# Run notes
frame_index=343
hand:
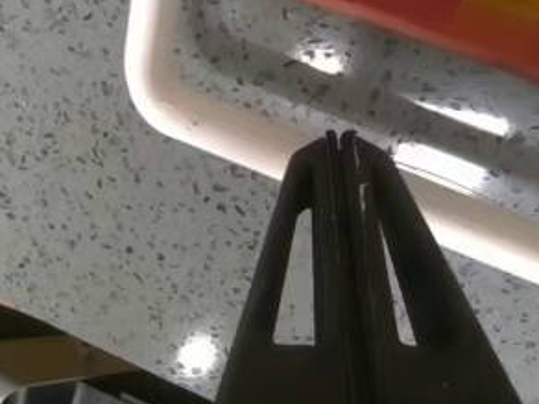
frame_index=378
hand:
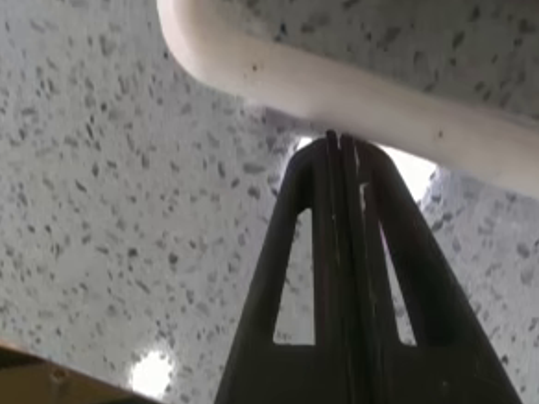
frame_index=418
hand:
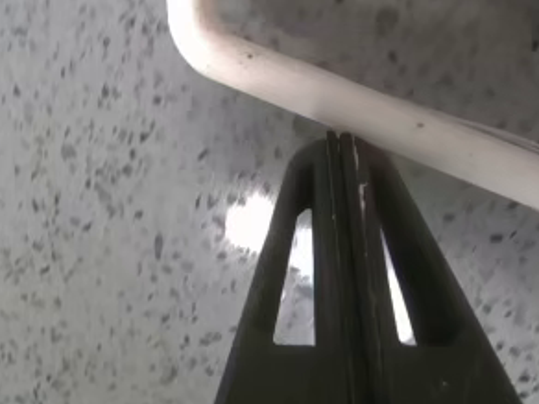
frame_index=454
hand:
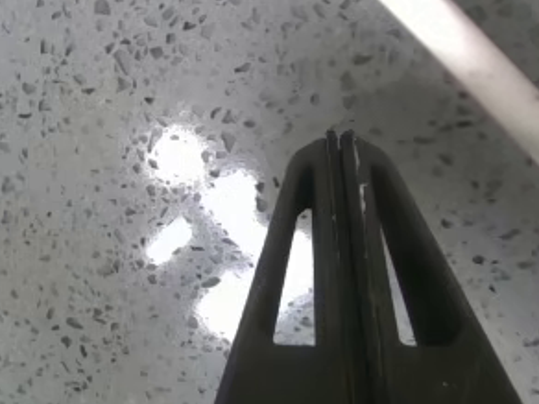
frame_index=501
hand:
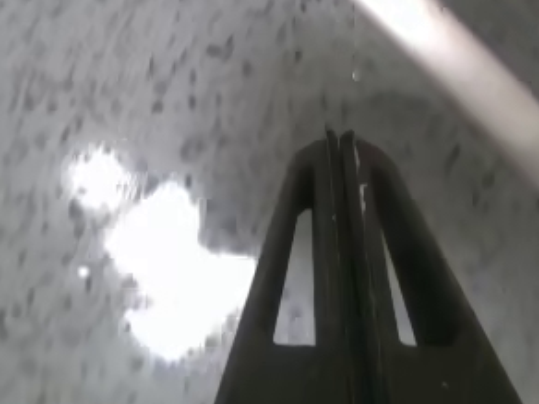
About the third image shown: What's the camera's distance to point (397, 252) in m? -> 0.094 m
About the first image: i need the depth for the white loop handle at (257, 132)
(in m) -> 0.146 m
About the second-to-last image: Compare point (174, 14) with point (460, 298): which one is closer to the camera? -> point (460, 298)
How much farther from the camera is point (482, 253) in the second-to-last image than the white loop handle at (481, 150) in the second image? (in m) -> 0.058 m
